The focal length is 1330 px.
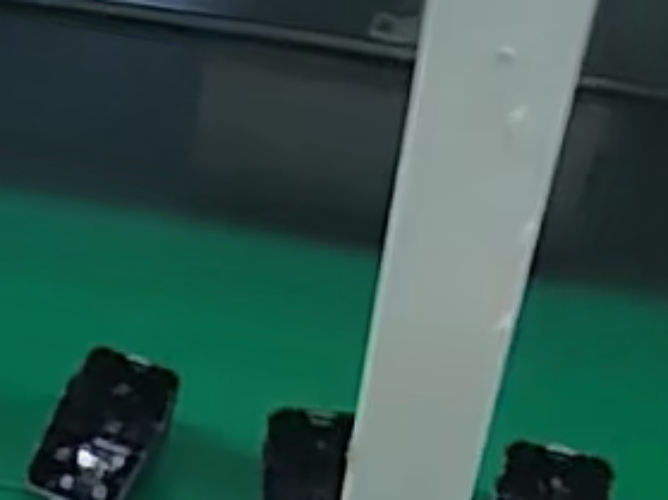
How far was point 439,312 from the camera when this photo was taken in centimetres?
38.0

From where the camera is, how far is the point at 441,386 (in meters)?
0.398

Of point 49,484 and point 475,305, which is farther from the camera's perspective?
point 49,484

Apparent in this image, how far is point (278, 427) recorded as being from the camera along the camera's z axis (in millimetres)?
551

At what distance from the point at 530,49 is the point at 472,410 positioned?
0.118 m

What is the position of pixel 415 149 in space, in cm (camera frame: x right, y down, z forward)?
(2.1, -2.6, 35.3)

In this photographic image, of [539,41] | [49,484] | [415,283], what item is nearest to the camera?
[539,41]

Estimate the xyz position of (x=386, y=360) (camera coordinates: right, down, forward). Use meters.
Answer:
(0.015, 0.033, 0.396)

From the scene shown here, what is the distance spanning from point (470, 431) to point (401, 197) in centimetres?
8.4

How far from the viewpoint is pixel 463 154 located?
1.146 feet

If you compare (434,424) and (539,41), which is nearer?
(539,41)

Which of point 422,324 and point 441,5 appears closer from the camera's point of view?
point 441,5

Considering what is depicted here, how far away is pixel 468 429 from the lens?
0.406 meters

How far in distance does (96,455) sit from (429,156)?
0.878 feet

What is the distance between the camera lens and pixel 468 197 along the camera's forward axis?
35.6 centimetres

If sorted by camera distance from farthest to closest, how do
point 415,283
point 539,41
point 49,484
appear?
point 49,484 → point 415,283 → point 539,41

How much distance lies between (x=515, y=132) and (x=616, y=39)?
1.785 metres

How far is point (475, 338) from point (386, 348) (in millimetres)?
26

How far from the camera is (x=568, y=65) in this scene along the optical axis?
1.104 feet

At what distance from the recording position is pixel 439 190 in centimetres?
35.7

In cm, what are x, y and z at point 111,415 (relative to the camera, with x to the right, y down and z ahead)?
(-9.6, 7.1, 57.0)

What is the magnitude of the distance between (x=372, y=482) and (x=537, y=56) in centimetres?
15.4

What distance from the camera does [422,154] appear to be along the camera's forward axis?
35.3cm
